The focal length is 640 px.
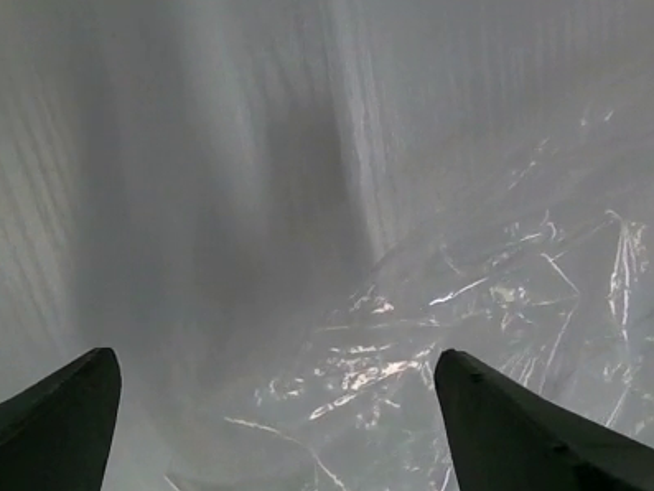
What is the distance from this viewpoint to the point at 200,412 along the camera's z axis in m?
0.19

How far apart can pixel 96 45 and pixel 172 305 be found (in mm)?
70

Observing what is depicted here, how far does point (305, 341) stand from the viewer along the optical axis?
190 mm

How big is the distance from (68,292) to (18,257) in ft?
0.05

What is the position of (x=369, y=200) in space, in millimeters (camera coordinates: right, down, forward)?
(12, -12, 182)

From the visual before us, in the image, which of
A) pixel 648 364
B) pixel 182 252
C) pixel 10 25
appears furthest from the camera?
pixel 648 364

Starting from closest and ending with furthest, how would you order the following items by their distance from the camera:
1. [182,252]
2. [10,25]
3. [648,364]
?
1. [10,25]
2. [182,252]
3. [648,364]

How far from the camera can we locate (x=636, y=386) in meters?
0.22

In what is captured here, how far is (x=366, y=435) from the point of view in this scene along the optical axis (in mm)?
203

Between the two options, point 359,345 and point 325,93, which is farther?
point 359,345

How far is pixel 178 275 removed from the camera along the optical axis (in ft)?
0.58

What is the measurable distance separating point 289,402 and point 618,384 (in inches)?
4.39

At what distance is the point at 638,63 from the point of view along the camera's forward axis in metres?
0.19

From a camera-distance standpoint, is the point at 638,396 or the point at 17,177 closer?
the point at 17,177

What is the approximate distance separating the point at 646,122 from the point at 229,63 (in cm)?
12.0

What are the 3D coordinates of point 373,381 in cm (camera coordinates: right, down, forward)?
(1.4, 4.2, 19.8)

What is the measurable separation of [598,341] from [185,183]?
140 mm

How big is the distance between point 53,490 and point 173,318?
3.05 inches

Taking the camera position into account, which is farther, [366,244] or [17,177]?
[366,244]

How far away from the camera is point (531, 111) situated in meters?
0.18

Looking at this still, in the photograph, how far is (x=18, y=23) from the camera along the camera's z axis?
0.15 m

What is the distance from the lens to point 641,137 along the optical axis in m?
0.19

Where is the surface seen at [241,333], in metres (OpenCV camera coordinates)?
(-0.025, 0.026, 0.185)
